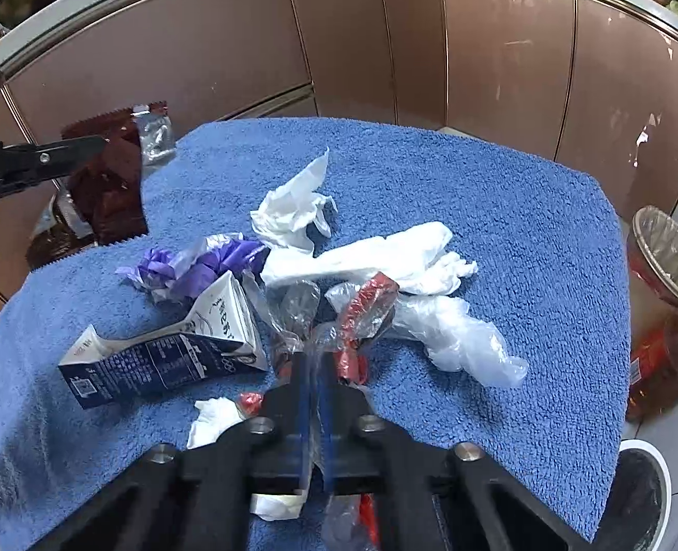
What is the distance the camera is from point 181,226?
275 mm

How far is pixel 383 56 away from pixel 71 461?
0.993m

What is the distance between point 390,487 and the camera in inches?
2.18

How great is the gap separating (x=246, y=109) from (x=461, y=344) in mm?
626

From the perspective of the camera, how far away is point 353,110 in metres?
0.774

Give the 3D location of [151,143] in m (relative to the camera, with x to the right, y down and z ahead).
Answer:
(-0.103, -0.075, 0.145)

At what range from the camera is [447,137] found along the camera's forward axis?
303 millimetres

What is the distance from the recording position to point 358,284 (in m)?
0.171

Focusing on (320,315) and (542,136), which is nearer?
(320,315)

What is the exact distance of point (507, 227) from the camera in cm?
22.1

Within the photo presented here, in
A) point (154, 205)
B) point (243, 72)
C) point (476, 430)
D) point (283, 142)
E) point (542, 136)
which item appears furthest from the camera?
point (542, 136)

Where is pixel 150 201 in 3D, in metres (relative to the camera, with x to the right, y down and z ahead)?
(-0.217, -0.088, 0.318)

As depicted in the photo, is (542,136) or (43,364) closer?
(43,364)

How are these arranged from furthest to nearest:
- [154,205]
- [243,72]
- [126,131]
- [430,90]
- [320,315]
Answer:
[430,90] → [243,72] → [154,205] → [320,315] → [126,131]

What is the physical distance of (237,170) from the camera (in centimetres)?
32.2

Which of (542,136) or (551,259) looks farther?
(542,136)

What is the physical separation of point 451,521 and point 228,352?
13.6 cm

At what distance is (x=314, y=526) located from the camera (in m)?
0.117

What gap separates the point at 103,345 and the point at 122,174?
0.111 metres

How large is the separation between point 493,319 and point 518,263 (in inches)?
2.03

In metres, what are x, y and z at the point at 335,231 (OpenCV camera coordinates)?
(-0.003, -0.033, 0.240)

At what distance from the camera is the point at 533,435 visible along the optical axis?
0.425 ft

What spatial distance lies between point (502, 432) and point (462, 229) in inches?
5.74
